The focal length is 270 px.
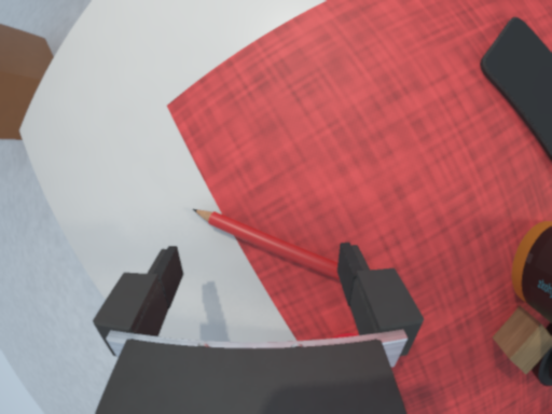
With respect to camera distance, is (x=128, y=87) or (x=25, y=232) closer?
(x=128, y=87)

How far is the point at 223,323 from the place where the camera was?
0.211 meters

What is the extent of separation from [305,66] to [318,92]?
22mm

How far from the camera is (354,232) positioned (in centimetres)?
17.9

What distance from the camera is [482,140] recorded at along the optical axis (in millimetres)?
150

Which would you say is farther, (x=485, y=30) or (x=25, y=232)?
(x=25, y=232)

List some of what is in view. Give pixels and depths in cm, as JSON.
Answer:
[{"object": "block", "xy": [523, 340], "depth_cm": 12.5}, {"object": "pen", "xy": [271, 243], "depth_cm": 18.3}]

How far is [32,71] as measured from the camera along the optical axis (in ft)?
2.814

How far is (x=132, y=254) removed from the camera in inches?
8.91

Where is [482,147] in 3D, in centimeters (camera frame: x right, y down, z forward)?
(14.4, -4.2, 15.1)

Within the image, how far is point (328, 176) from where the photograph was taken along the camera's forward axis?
17.9cm

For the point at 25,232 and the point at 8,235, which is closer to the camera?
the point at 25,232

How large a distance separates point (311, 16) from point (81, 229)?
29.5 centimetres

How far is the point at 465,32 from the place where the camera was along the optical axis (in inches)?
5.55

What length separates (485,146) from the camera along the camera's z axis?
150 mm

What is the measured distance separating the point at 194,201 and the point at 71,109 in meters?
0.194

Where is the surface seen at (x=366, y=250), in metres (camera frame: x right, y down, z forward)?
(0.061, 0.030, 0.178)

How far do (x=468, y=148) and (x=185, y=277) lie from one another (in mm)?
237
